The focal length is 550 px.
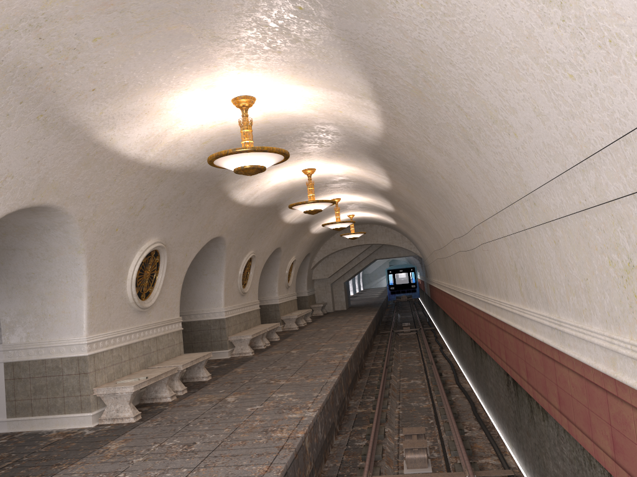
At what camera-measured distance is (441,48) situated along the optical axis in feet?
11.7

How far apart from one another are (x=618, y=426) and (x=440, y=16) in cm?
264

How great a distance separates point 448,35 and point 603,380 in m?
2.35

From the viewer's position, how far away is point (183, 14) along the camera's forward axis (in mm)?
4585

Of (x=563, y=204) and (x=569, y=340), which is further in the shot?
(x=569, y=340)

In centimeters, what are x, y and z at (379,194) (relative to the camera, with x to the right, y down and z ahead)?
(157, -113, 1424)

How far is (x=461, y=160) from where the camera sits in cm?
552

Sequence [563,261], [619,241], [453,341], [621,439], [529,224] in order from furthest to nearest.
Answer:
[453,341] → [529,224] → [563,261] → [621,439] → [619,241]

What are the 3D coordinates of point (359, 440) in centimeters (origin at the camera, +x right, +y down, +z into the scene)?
(69, 336, 918)

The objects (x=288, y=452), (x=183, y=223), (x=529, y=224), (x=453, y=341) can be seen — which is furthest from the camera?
(x=453, y=341)

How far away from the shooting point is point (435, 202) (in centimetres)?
930

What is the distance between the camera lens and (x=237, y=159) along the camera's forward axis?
645 cm

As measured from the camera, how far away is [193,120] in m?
7.09

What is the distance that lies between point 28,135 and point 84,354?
11.5 ft

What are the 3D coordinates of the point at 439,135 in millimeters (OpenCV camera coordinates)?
(1196, -1024, 5453)

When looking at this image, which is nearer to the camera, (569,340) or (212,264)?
(569,340)

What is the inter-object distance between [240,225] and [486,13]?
1067 centimetres

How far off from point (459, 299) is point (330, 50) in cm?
836

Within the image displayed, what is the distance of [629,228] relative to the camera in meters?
2.63

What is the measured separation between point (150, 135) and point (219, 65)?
166 cm

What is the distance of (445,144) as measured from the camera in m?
5.58

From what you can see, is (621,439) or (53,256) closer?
(621,439)

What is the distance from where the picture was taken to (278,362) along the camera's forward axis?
11.9m
